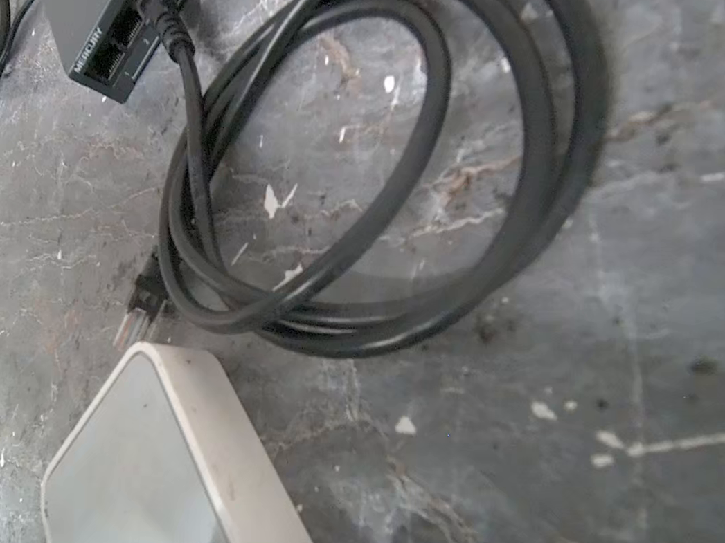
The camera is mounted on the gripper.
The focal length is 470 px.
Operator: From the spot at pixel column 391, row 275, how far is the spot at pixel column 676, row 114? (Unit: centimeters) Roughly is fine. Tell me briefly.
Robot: About 6 centimetres apart.
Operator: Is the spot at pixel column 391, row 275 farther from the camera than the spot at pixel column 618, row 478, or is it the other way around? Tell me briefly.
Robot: The spot at pixel column 391, row 275, it's more distant.
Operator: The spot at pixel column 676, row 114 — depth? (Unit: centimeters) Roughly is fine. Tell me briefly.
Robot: The camera is 9 centimetres from the spot at pixel column 676, row 114.
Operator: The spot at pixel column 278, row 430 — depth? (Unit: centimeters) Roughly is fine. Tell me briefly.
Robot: Estimated at 12 centimetres.
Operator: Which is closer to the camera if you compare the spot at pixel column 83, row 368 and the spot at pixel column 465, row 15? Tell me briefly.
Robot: Going with the spot at pixel column 465, row 15.
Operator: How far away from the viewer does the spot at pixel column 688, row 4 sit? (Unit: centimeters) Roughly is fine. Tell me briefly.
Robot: Close to 9 centimetres.
